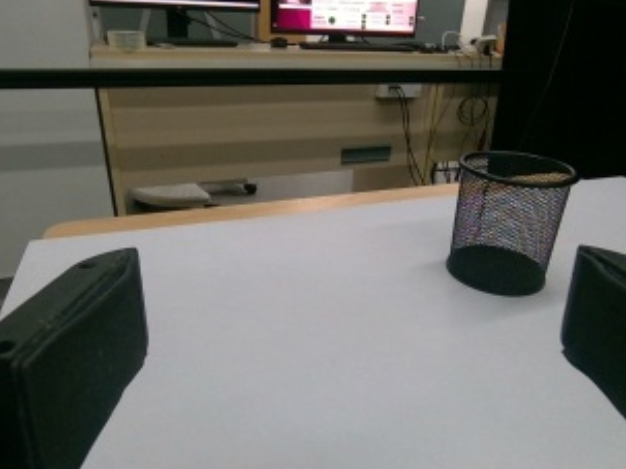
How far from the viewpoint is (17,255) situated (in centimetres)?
137.2

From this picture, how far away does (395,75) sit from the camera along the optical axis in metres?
1.285

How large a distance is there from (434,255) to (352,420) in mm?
225

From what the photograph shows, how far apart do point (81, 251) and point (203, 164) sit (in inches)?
45.01

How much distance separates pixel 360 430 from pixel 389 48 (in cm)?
173.3

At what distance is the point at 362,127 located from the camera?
164.9 centimetres

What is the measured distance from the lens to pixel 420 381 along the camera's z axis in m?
0.274

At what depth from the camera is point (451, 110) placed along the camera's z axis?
1749 mm

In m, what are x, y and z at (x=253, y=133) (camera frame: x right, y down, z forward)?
(-0.204, -0.344, 1.523)

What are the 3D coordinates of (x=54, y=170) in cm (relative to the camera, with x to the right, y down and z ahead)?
(-76.6, -19.0, 131.0)

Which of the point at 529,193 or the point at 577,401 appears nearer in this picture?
the point at 577,401

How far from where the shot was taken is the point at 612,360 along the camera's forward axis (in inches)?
3.09

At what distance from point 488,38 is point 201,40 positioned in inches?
42.91

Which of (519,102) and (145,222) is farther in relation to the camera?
(519,102)

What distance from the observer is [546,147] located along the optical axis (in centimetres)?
150.7

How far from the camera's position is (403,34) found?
1.866m

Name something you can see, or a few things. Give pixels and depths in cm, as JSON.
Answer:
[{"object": "cup", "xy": [511, 222], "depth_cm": 34.3}]

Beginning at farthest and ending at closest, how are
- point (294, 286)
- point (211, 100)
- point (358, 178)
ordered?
point (358, 178) > point (211, 100) > point (294, 286)
